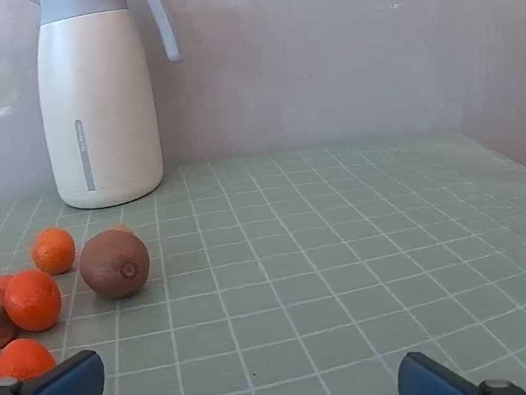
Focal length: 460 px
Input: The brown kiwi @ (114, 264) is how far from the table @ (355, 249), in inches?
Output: Somewhere around 7.2 inches.
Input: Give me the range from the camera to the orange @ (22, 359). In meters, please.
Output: 0.210 meters from the camera.
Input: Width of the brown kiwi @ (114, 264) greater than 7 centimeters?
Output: No
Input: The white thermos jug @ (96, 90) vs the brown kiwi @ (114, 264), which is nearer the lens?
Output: The brown kiwi is the nearer one.
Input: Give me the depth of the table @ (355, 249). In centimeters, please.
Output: It's roughly 35.0 centimeters from the lens.
